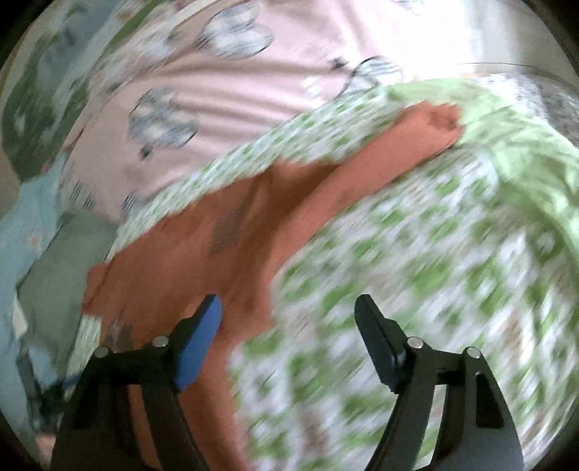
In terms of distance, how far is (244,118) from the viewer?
1.585ft

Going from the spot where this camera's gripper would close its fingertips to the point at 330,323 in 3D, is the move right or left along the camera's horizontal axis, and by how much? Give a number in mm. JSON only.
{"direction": "right", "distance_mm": 43}

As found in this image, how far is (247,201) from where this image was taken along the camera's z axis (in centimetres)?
40.0

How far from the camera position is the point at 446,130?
247 mm

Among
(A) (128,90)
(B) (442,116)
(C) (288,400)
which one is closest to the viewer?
(C) (288,400)

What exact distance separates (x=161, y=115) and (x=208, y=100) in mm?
131

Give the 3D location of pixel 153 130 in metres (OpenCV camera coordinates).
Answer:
(-0.350, -0.284, 0.455)

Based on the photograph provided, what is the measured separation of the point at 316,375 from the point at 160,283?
0.353 m

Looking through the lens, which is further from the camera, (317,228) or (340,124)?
(340,124)

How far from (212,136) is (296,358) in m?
0.528

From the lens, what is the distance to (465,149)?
221 mm

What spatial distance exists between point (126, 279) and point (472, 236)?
0.704 m

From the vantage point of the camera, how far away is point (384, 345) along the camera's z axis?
0.075 m

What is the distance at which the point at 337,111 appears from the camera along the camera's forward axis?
42.8 centimetres

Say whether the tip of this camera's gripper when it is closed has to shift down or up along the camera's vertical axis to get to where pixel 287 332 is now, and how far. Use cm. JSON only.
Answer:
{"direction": "down", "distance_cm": 6.4}

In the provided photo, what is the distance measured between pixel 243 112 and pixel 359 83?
0.970ft

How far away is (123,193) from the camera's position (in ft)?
1.839

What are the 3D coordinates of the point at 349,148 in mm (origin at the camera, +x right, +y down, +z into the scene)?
(104, -154, 345)

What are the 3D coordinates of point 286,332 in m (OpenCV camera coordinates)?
(-0.002, 0.101, 0.227)

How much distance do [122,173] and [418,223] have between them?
0.718m

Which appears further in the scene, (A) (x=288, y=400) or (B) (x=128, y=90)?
(B) (x=128, y=90)

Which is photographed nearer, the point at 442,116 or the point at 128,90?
the point at 442,116

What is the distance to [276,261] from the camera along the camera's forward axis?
0.277 meters

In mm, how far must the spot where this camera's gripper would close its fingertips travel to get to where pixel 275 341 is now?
122

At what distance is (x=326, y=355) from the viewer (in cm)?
19.3

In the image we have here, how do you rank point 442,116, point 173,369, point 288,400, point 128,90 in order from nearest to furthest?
point 173,369 < point 288,400 < point 442,116 < point 128,90

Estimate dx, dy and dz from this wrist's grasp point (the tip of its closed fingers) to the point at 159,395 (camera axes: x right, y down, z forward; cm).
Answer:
(-4.0, 1.1, -8.2)
